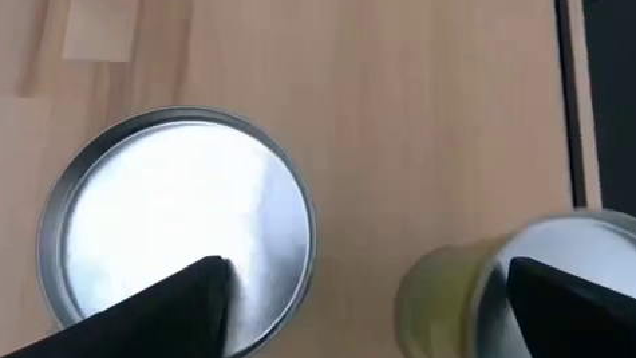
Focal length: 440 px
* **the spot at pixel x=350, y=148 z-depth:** 22 cm.
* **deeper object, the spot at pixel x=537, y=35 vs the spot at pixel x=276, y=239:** The spot at pixel x=537, y=35.
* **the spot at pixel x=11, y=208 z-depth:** 25 cm.
